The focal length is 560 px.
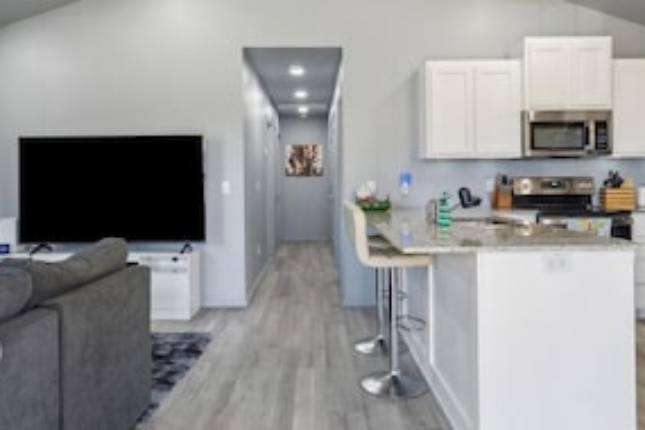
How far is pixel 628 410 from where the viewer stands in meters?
2.34

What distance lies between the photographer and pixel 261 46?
5051 mm

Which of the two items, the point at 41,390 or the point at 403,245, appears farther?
the point at 403,245

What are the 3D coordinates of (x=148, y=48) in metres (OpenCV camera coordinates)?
(-1.60, -1.54, 5.02)

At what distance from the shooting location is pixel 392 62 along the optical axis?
16.6 ft

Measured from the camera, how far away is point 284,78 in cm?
679

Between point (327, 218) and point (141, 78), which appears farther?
point (327, 218)

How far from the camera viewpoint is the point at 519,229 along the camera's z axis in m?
2.72

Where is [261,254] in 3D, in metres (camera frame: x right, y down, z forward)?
(-0.72, 0.43, 6.61)

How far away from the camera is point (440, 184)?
5.09 meters

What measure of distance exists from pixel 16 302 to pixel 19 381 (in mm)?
264

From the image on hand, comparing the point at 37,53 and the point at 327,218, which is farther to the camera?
the point at 327,218

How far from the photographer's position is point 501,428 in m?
2.33

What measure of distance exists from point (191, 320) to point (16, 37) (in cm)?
304

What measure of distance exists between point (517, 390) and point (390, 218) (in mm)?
1626

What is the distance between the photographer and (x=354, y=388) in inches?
127

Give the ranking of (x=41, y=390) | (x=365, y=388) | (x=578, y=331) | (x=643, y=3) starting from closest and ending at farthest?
(x=41, y=390)
(x=578, y=331)
(x=365, y=388)
(x=643, y=3)

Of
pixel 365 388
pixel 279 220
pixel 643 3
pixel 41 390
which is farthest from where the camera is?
pixel 279 220

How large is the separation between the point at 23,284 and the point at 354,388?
1932 millimetres

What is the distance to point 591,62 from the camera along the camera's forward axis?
4.54m

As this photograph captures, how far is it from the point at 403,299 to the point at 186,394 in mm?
1562

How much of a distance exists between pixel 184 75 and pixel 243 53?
577 mm

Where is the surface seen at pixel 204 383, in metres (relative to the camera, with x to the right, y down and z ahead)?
(-0.68, 0.95, 3.31)
